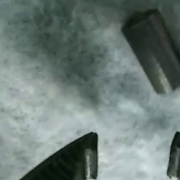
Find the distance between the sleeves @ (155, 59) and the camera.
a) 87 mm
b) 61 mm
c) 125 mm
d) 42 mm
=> c) 125 mm
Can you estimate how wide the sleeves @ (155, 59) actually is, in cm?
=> 1.7 cm
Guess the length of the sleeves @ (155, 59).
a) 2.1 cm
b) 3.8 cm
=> b) 3.8 cm
